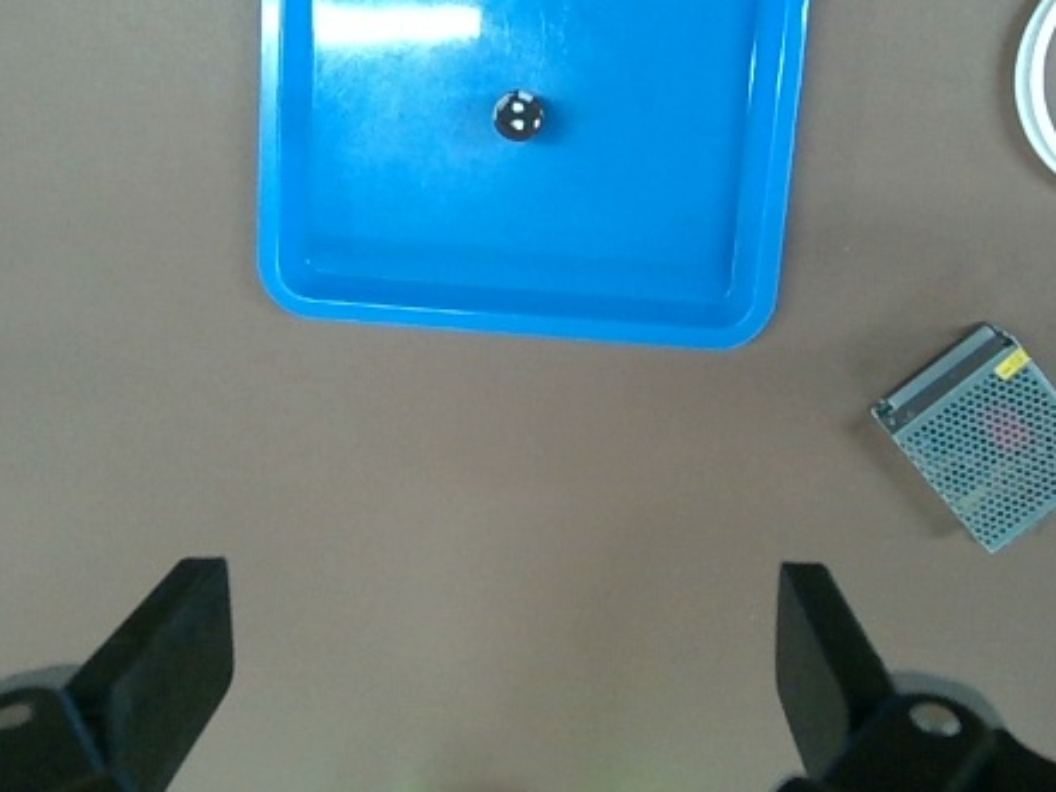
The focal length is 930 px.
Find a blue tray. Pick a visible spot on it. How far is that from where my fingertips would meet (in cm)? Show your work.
Where the fingertips would meet: at (503, 614), depth ≈ 16.4 cm
Blue tray: at (594, 205), depth ≈ 61.6 cm
Forward = object depth - fingertip depth = 61.6 - 16.4 = 45.2 cm
Right of the fingertips ≈ 3.1 cm
Down from the fingertips ≈ -10.0 cm
Straight-line distance = √(forward² + right² + down²) = √(45.2² + 3.1² + (-10.0)²) = 46.4 cm
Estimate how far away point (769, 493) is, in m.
0.649
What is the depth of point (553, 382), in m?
0.638
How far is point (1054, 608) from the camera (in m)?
0.660
